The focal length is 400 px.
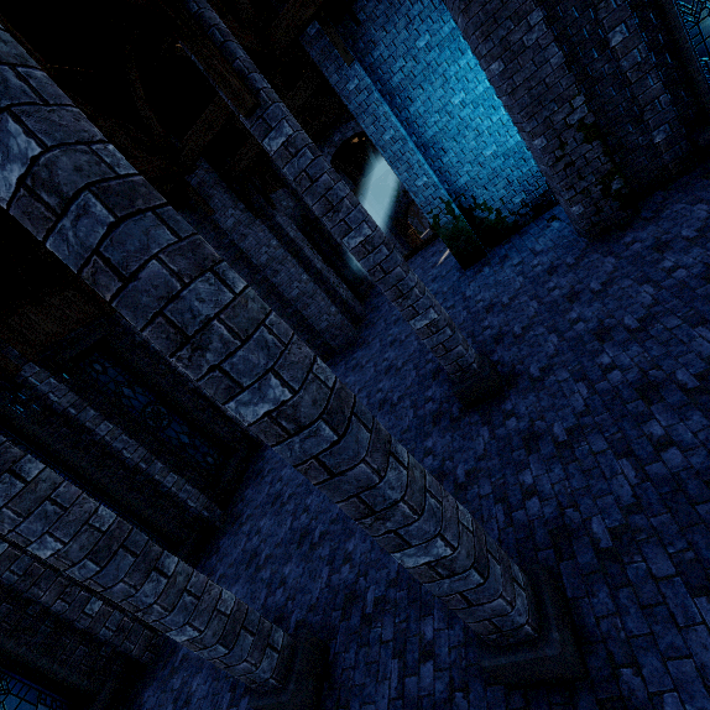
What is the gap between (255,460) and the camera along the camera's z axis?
12.2 metres

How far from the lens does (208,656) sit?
4.29 metres

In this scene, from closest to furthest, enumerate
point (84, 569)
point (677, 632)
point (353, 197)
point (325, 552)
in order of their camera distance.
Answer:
point (677, 632) < point (84, 569) < point (353, 197) < point (325, 552)

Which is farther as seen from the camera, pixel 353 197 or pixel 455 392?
pixel 455 392

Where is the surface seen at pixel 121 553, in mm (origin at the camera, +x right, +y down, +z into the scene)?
(-2287, 1954, 3886)

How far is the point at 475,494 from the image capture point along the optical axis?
5353 mm

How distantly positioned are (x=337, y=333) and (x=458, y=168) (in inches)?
252

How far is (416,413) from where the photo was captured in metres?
7.93

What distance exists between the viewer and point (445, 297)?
38.4 feet

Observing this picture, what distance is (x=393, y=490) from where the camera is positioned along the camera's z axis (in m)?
2.57

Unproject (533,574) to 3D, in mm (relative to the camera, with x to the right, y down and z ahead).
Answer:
(1612, 1979, 3520)

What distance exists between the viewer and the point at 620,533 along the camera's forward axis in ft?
12.4

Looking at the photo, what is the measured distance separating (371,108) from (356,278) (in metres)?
8.15

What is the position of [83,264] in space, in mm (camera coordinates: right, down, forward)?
(-1387, -463, 2046)

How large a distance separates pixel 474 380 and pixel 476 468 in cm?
148

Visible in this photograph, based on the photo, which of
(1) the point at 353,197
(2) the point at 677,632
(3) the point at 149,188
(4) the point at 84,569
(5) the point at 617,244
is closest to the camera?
(3) the point at 149,188

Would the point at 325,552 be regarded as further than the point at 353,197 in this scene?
Yes

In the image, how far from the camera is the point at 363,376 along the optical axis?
11.4 m

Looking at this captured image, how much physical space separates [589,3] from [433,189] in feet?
16.2

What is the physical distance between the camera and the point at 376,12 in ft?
32.0

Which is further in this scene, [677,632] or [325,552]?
[325,552]

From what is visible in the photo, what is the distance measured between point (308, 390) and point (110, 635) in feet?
27.0

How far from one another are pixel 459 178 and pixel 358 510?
10.9 meters
